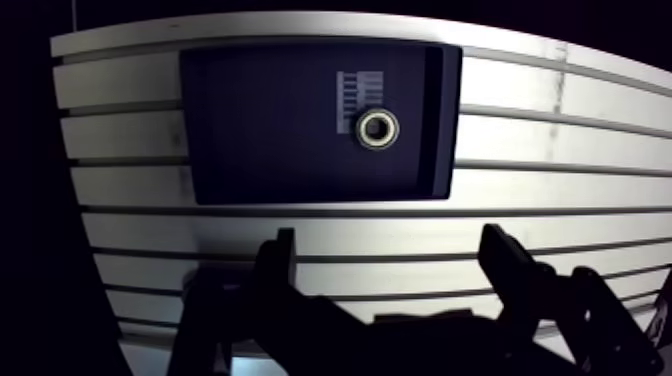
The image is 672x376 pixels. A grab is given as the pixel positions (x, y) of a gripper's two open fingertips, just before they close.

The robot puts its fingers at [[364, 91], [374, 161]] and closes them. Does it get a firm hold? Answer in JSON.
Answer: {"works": true}

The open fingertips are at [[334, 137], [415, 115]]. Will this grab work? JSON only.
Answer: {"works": true}

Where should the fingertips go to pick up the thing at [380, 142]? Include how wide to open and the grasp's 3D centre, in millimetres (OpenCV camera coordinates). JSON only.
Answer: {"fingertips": [[346, 142], [405, 110]], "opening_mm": 55, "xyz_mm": [43, -53, 303]}

